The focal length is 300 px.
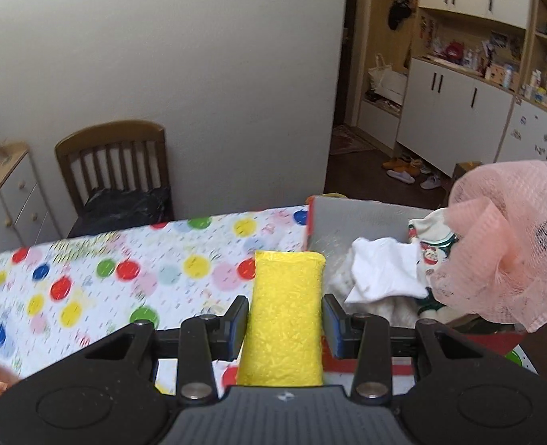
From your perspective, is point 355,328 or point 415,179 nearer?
point 355,328

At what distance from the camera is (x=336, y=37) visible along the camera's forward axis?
1031 mm

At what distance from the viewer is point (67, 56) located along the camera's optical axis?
0.728 meters

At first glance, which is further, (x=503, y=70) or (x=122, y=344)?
(x=503, y=70)

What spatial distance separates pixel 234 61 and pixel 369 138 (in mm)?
2154

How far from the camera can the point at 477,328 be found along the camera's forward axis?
0.231m

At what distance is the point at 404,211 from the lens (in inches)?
15.92

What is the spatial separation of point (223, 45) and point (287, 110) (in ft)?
1.242

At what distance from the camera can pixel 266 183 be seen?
134.4cm

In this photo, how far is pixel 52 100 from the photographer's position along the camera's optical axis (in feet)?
2.590

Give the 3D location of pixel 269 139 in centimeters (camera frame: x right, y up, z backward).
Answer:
(-2.0, 34.4, -122.1)

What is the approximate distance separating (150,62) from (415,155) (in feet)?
7.460

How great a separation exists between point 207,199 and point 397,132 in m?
1.924

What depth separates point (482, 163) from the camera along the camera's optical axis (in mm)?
1639

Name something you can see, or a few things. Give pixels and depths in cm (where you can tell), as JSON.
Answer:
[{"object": "grey-lined red box", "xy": [330, 214], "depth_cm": 42.5}, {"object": "pink mesh bath pouf", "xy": [516, 239]}, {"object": "yellow oblong sponge", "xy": [286, 316], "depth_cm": 13.3}]

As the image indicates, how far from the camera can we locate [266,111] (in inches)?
44.95

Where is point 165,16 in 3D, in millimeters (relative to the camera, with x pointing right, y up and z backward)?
(-372, 697, -790)

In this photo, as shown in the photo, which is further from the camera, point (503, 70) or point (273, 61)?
point (503, 70)
